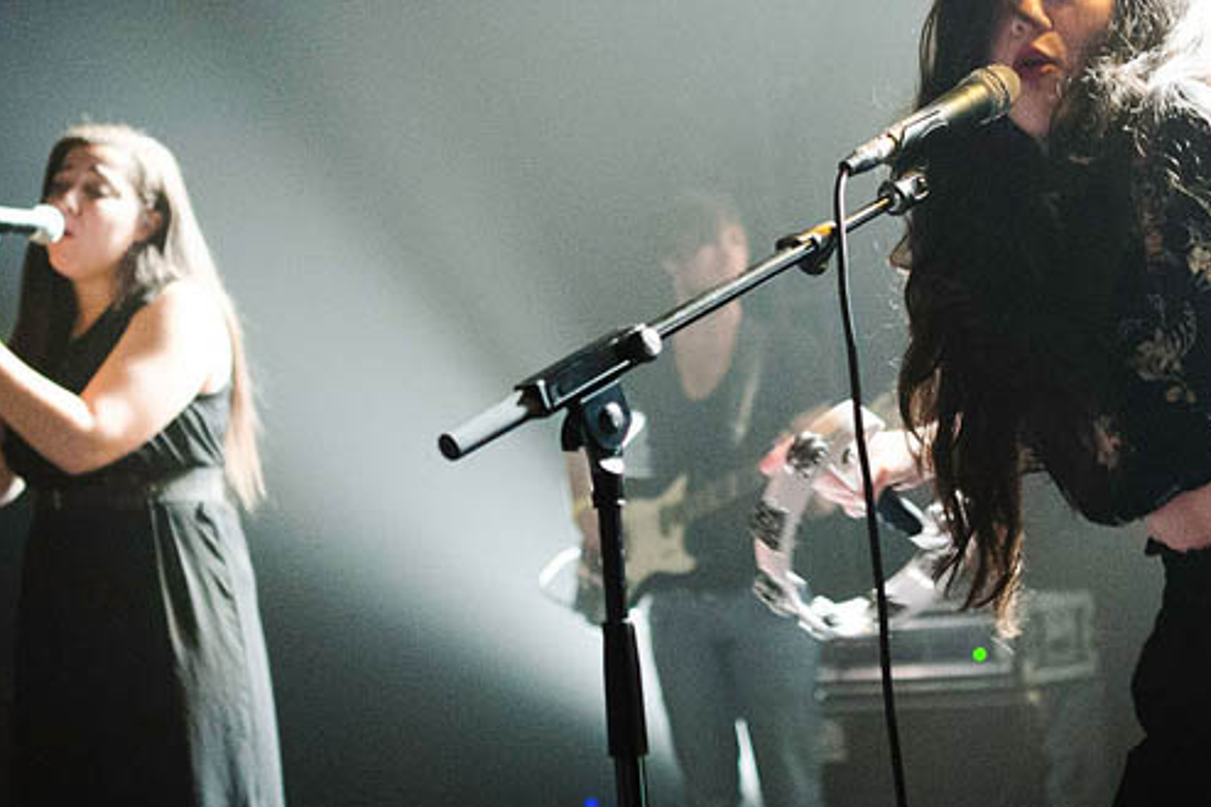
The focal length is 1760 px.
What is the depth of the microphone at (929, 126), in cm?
165.7
